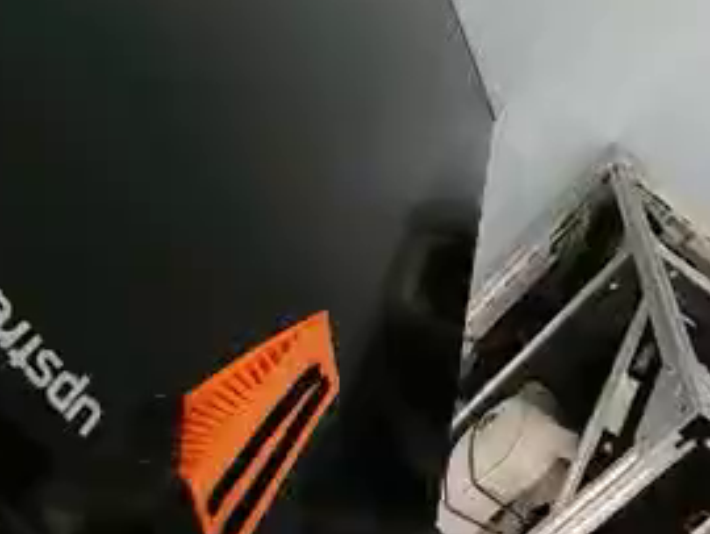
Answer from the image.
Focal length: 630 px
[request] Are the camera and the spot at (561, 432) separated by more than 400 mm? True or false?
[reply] true
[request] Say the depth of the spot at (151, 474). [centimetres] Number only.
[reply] 14.1
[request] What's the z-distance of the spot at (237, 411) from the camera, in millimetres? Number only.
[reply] 157
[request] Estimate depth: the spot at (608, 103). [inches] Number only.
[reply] 32.1
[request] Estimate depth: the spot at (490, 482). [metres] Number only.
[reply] 0.622
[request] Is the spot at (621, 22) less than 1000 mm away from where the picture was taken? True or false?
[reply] true
